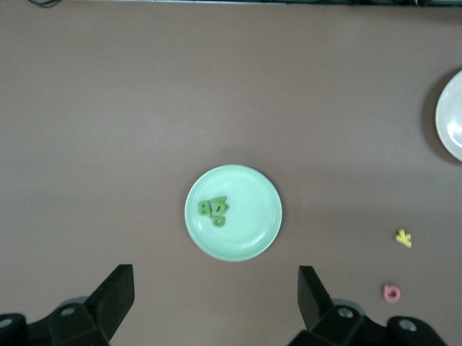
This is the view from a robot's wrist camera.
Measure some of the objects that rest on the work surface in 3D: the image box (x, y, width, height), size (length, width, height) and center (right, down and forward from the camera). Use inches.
- mint green plate: [185, 165, 97, 97], [7.7, 7.7, 0.8], [0.1, 3.3, 23.1] in

